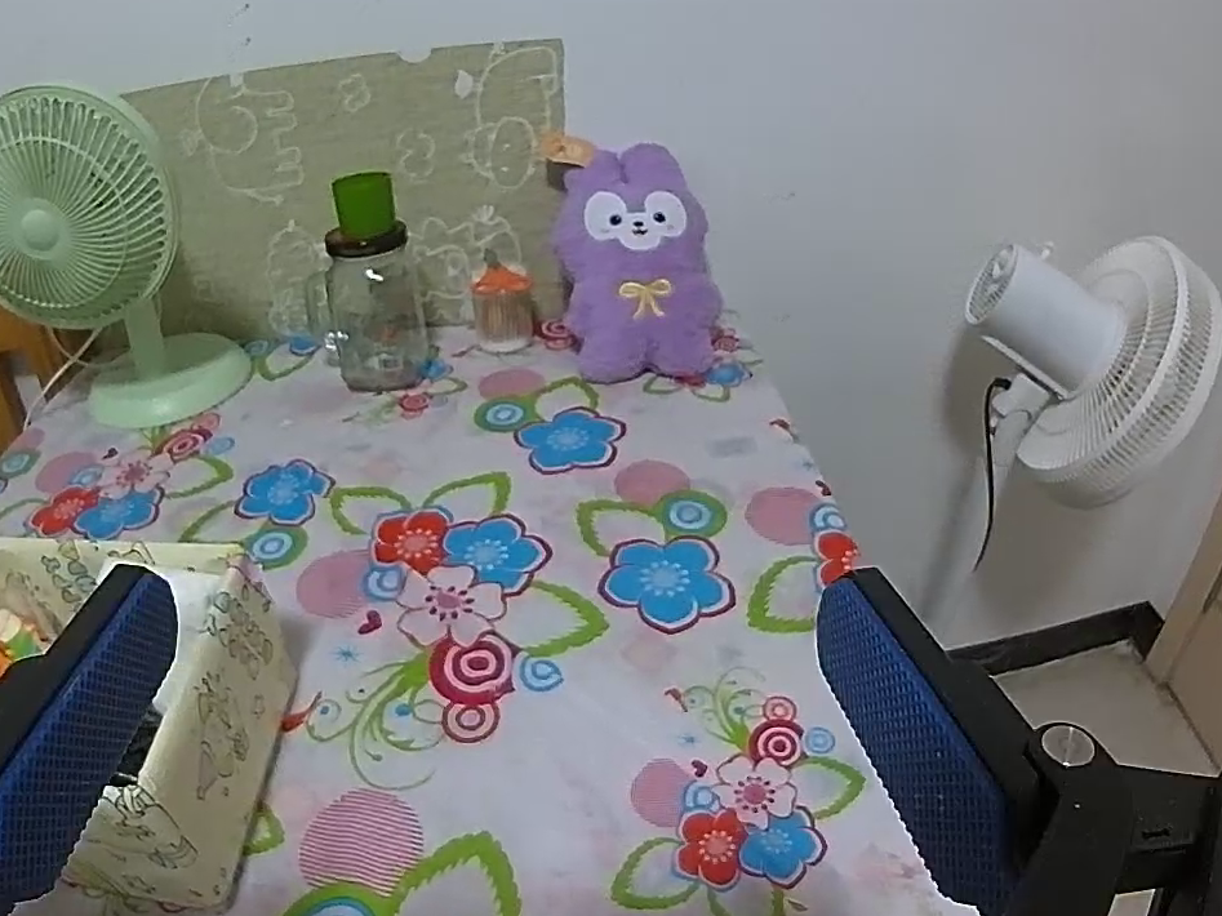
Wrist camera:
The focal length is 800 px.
**Question:** From the camera's view, which side of the purple plush rabbit should I push, left or right, to slide it toward the white fan at pixel (1120, 347)?
**Answer:** left

**Question:** If someone pokes the left side of the purple plush rabbit from the camera's perspective, does it slide closer or farther with respect to the white fan at pixel (1120, 347)?
**Answer:** closer

**Question:** When the pale-green desk fan at pixel (52, 185) is dragged toward the photo's centre, which side of it leads, left or right?
**Answer:** right

